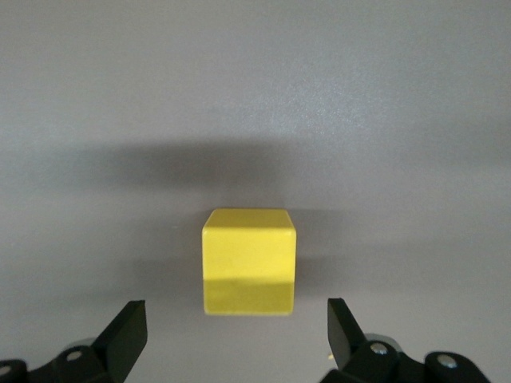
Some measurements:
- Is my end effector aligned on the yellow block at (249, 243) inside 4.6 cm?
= yes
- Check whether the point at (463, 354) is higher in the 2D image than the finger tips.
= no
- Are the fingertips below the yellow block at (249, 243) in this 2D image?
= yes
